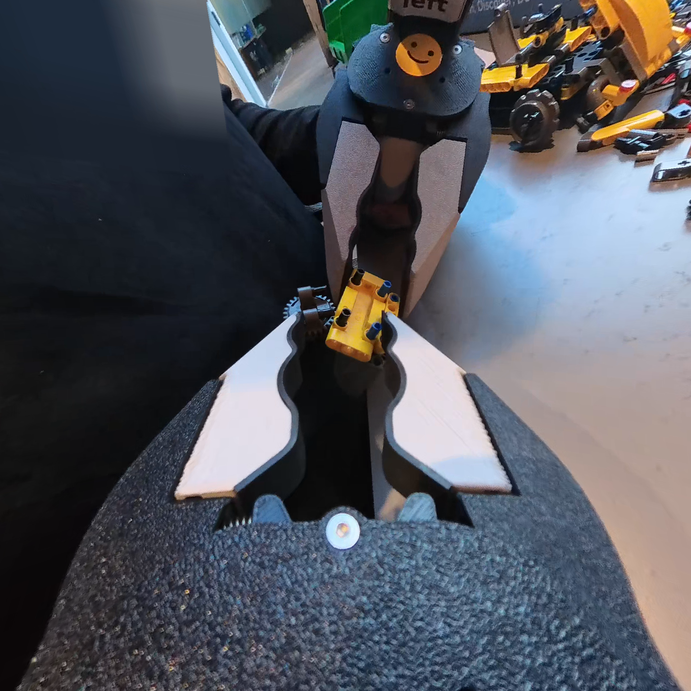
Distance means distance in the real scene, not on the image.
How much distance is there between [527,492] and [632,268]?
0.553ft

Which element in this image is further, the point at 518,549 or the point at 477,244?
the point at 477,244

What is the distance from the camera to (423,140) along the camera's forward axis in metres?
0.174

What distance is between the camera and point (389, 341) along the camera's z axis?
12.4cm

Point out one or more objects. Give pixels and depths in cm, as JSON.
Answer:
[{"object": "block", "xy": [358, 317], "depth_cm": 14.9}]

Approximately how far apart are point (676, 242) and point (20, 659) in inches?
13.51

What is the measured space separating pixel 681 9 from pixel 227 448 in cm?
47.7

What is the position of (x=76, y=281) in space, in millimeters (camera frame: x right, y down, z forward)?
(-121, -29, 130)

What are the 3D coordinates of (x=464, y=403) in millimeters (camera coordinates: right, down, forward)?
(34, 17, 84)

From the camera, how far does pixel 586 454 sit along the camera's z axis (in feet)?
0.411

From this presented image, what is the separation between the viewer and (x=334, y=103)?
16.4 centimetres

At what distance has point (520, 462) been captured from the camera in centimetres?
6.8

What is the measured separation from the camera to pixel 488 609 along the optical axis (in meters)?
0.043

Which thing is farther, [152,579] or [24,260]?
[24,260]

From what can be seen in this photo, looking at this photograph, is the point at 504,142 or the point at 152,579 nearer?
the point at 152,579

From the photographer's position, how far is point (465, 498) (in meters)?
0.061

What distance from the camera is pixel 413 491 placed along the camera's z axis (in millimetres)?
71
